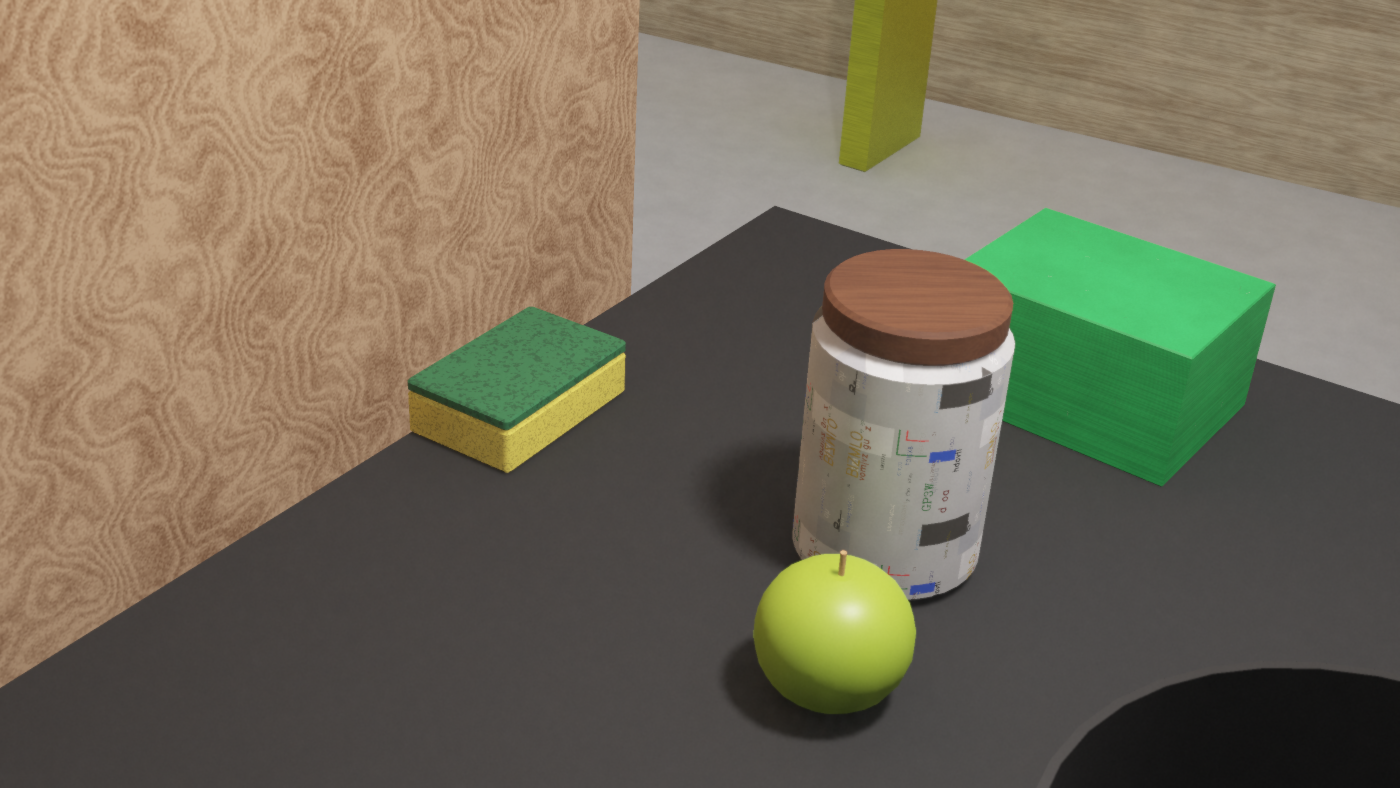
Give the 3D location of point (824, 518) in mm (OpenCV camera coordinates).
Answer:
(52, 52, 673)

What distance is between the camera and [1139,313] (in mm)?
767

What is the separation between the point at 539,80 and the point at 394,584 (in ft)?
1.30

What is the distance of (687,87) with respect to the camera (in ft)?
9.99

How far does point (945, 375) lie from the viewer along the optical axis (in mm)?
624

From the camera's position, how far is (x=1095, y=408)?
0.78m

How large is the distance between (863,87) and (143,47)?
2.05 metres

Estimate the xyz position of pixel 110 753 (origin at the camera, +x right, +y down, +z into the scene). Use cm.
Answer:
(-21.5, 13.1, 58.8)

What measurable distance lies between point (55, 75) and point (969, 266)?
394 mm

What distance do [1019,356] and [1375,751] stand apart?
1.075 feet

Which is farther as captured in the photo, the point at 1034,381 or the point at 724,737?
the point at 1034,381

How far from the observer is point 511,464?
29.53 inches

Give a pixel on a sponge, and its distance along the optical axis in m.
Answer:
(516, 387), 0.762 m

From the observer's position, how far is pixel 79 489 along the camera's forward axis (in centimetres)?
77.1

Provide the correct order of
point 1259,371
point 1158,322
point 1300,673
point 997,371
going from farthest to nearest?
point 1259,371 → point 1158,322 → point 997,371 → point 1300,673

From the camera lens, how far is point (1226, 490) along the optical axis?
30.31 inches

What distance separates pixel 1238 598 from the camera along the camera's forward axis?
698 millimetres

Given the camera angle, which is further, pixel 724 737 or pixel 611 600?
pixel 611 600
